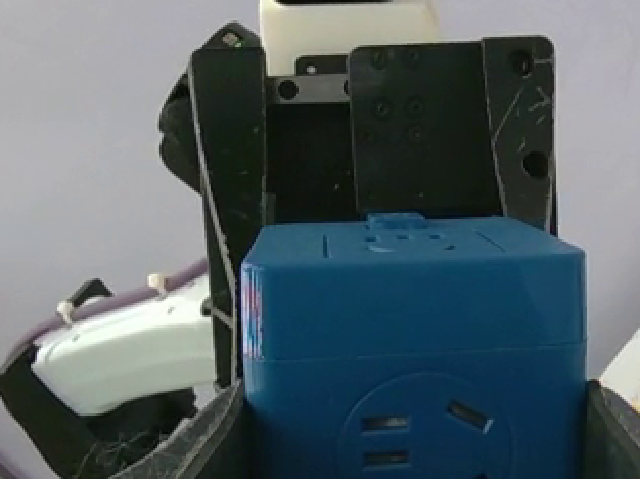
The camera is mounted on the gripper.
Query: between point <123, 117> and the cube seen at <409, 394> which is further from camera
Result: Point <123, 117>.
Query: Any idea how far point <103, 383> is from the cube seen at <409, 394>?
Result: Around 0.400 m.
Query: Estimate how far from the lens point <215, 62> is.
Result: Around 0.235 m.
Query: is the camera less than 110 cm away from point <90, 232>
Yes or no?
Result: Yes.
